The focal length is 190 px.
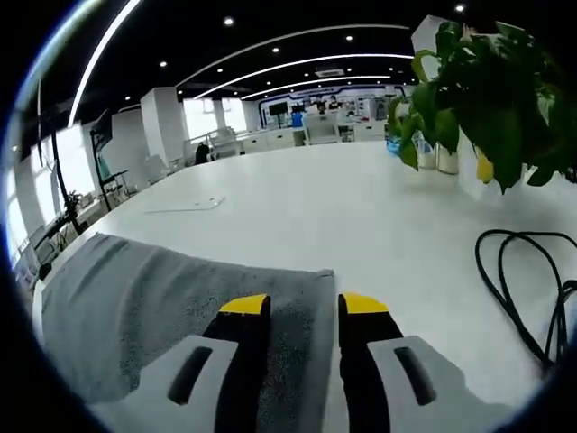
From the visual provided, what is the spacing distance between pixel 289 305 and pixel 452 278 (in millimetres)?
142

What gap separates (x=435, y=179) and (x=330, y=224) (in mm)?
261

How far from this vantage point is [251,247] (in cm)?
21.3

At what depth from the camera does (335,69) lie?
469.7 cm

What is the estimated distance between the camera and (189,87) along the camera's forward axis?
12.871 feet

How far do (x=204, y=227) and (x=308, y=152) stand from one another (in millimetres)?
504

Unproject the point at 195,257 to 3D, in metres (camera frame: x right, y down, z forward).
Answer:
(-0.126, 0.058, 0.205)

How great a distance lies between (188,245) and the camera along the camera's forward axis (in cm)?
23.3

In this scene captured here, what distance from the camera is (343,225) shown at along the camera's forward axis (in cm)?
22.5

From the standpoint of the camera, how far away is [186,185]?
1.930 feet

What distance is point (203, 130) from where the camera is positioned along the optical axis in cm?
490.4

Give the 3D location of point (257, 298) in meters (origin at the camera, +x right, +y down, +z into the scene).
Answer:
(-0.023, 0.050, 0.099)

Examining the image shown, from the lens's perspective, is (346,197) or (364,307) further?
(346,197)

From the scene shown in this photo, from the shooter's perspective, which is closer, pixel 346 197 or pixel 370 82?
pixel 346 197

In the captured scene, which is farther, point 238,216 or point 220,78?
point 220,78

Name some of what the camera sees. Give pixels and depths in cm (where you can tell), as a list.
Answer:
- towel [153,298]: 14.6 cm
- potted plant [496,81]
- cable [514,289]
- thin sheet [185,206]: 38.8 cm

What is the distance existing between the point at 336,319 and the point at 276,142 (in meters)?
2.733

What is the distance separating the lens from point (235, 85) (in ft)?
16.696
